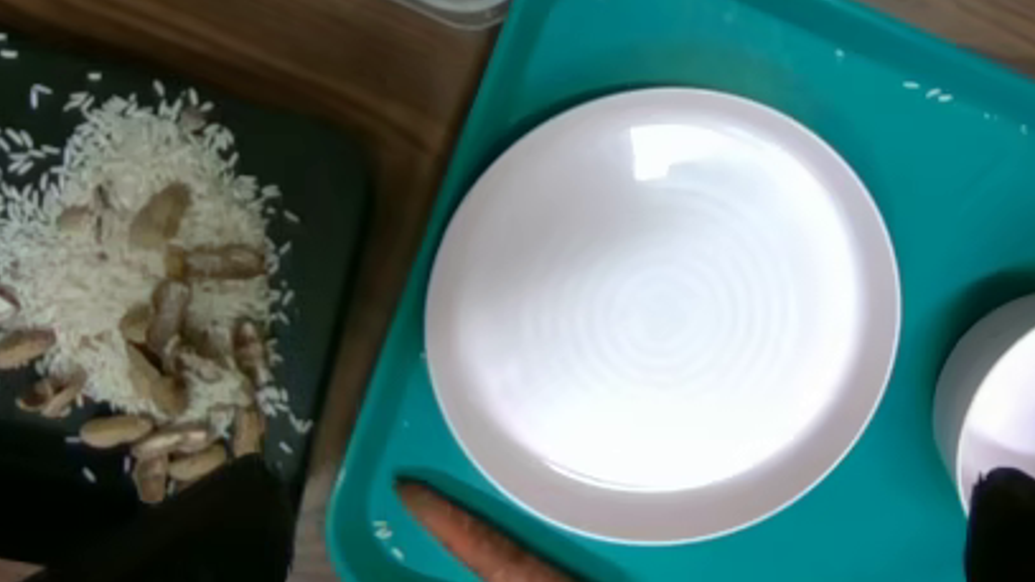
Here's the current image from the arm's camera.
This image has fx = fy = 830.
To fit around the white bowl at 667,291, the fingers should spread 7.4 inches.
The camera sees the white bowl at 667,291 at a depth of 13.3 inches.
